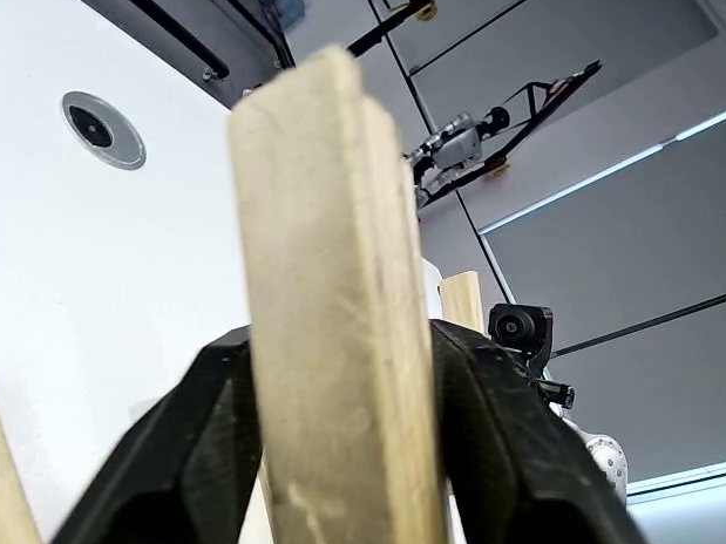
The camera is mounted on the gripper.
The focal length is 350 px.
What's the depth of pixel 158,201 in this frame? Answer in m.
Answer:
About 0.288 meters from the camera.
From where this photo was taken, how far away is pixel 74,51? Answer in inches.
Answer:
Close to 11.0 inches.
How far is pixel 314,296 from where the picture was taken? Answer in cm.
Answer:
Pixel 314,296 sits about 6.0 centimeters away.
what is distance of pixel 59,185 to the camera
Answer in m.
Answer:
Roughly 0.221 meters from the viewpoint.
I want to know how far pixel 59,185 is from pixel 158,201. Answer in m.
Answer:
Roughly 0.071 meters.
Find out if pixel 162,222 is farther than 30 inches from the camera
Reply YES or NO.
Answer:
NO
